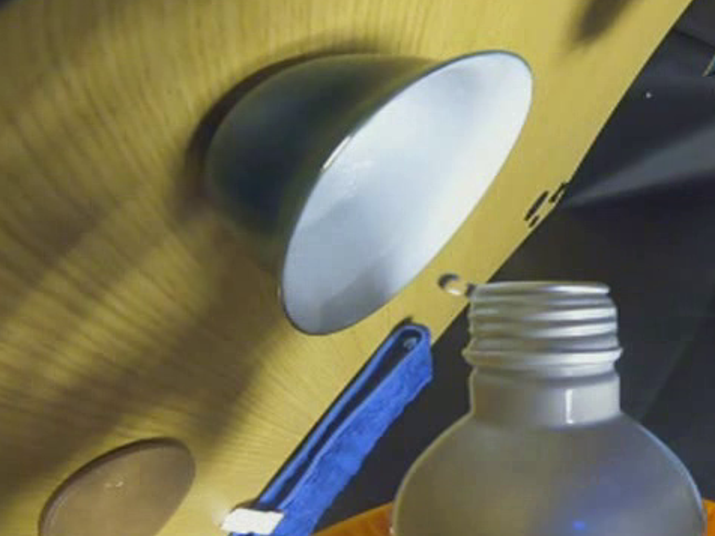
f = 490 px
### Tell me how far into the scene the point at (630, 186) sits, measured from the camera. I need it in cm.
54.2cm.

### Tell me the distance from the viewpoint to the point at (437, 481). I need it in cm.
7.3cm.

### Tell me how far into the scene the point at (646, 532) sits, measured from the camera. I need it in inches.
2.1in.

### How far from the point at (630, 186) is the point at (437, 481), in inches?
23.6in.

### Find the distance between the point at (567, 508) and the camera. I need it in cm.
5.7cm.

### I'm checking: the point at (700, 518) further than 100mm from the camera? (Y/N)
N.

